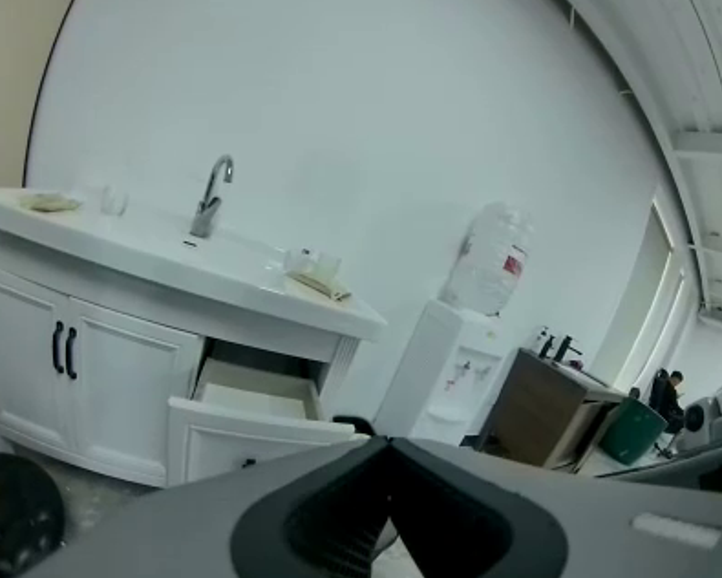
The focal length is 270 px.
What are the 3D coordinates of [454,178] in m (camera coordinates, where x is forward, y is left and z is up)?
(1.101, -0.390, 0.479)

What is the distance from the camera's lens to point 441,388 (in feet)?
3.280

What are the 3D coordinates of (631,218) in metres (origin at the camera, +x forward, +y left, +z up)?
(1.652, -2.204, 0.634)

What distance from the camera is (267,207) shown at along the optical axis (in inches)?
36.10

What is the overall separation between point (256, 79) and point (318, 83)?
0.211m

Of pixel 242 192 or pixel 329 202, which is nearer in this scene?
pixel 242 192

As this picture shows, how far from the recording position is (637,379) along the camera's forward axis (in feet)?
10.121

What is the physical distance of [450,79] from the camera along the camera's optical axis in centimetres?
98.4

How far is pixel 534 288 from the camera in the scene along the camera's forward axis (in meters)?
1.417

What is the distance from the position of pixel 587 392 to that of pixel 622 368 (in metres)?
3.057

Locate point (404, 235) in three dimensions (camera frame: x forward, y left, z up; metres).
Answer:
(1.099, -0.175, 0.220)

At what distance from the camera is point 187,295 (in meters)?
0.490

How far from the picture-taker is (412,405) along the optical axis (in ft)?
3.468

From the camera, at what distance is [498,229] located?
1.014 meters

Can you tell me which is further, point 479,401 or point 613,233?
point 613,233

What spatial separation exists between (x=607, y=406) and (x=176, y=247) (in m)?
2.357

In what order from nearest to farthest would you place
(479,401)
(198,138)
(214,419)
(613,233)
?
(214,419), (198,138), (479,401), (613,233)

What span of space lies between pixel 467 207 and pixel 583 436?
1.619 metres

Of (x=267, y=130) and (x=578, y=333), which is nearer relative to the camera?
(x=267, y=130)

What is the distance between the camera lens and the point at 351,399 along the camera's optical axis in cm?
121.6

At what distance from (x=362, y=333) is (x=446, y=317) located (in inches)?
22.55

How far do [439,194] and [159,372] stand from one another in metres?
1.113

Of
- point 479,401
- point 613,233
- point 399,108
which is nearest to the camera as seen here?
point 399,108
